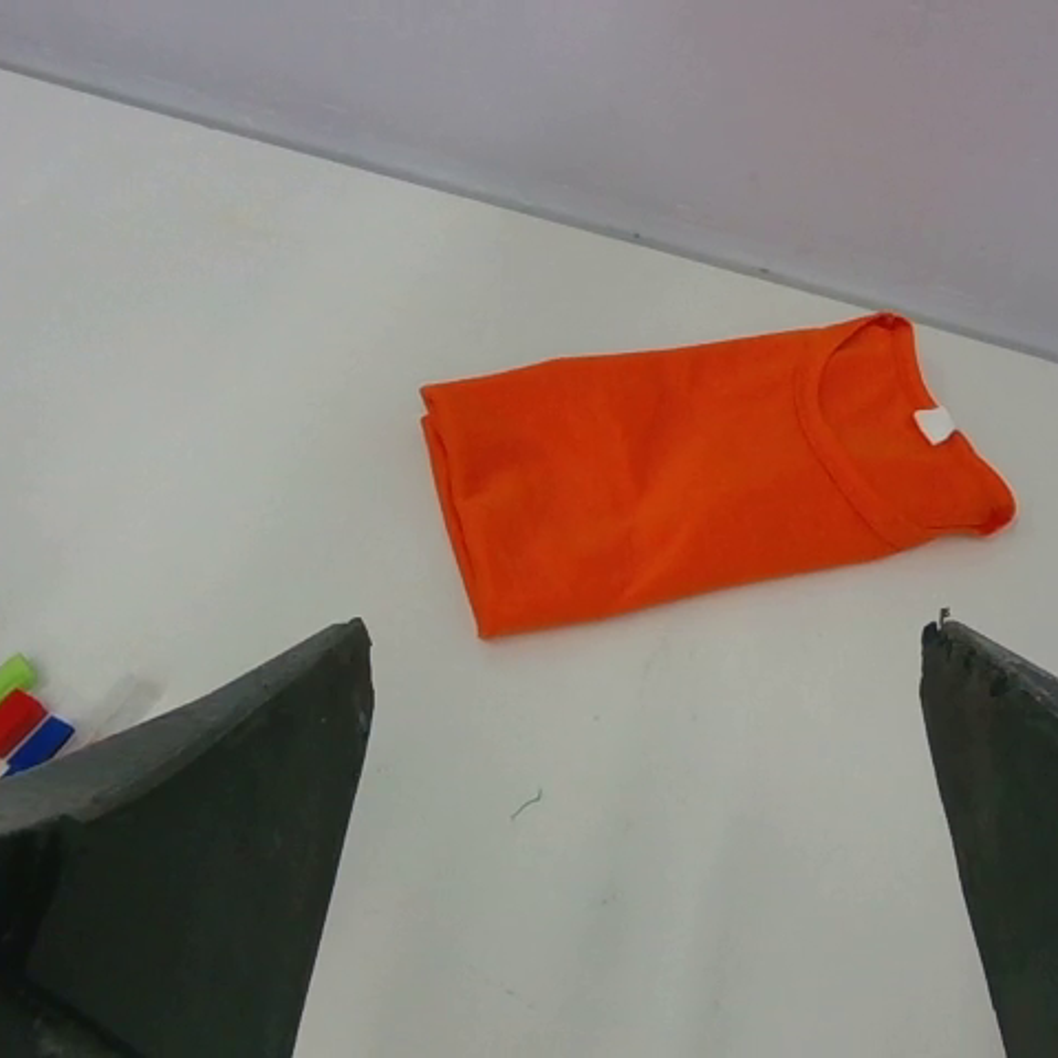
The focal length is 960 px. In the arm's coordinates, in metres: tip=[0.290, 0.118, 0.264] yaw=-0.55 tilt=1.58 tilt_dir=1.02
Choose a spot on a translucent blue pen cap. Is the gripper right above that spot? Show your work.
Translucent blue pen cap: pixel (51, 732)
Where the gripper would land: (550, 1020)
Error right in the image ~ -0.202 m
Error up in the image ~ 0.092 m
Image right, in the arm's axes = (cos(yaw), sin(yaw)) = (cos(-0.55), sin(-0.55)) = (0.853, -0.523)
Image up, in the arm's axes = (-sin(yaw), cos(yaw)) = (0.523, 0.853)
Move = error right * image right + error up * image up = -0.202 * (0.853, -0.523) + 0.092 * (0.523, 0.853) = (-0.124, 0.184) m
Goal = tip + move = (0.290, 0.118) + (-0.124, 0.184) = (0.166, 0.302) m
Distance to move = sqrt((-0.124)**2 + 0.184**2) = 0.222 m
Lined up (within 0.02 m)? 0.222 >= 0.02, so no
